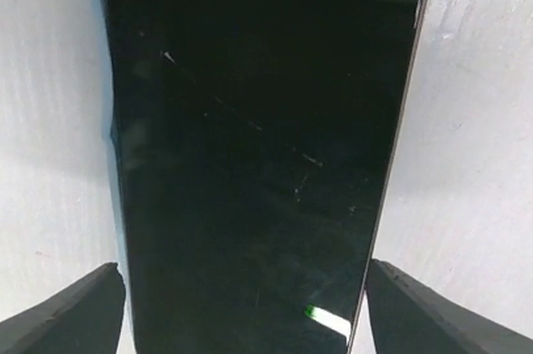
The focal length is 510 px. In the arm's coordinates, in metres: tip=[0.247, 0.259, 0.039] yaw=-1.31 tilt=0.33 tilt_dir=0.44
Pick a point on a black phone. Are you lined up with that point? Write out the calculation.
Black phone: pixel (264, 7)
Going straight down, the gripper lands at: (247, 250)
Error right in the image: about 0.005 m
Error up in the image: about 0.071 m
Image right, in the arm's axes = (cos(yaw), sin(yaw)) = (cos(-1.31), sin(-1.31)) = (0.258, -0.966)
Image up, in the arm's axes = (-sin(yaw), cos(yaw)) = (0.966, 0.258)
Move = error right * image right + error up * image up = 0.005 * (0.258, -0.966) + 0.071 * (0.966, 0.258) = (0.070, 0.013) m
Goal = tip + move = (0.247, 0.259) + (0.070, 0.013) = (0.317, 0.272) m
Distance to move = sqrt(0.070^2 + 0.013^2) = 0.071 m
Lined up (within 0.02 m)? 0.071 >= 0.02, so no
